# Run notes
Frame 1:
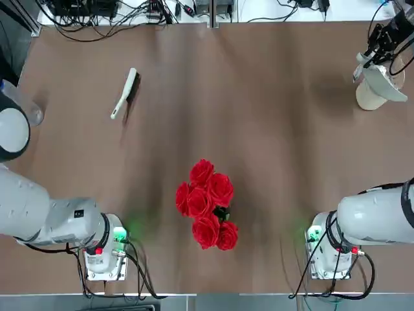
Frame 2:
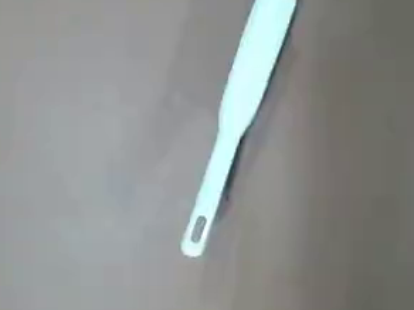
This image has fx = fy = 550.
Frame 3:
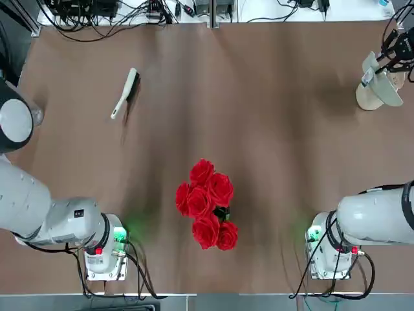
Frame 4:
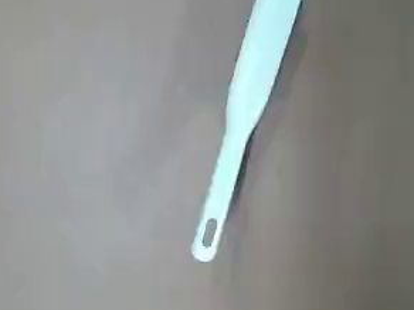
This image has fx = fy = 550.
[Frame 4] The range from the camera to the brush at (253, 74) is 50.9 centimeters.
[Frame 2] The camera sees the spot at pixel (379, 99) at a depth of 59.3 centimeters.
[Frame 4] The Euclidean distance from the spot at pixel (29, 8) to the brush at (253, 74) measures 23.3 centimeters.
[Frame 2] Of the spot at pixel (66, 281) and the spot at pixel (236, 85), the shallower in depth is the spot at pixel (236, 85).
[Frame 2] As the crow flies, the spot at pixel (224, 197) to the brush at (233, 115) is 11.1 centimeters.
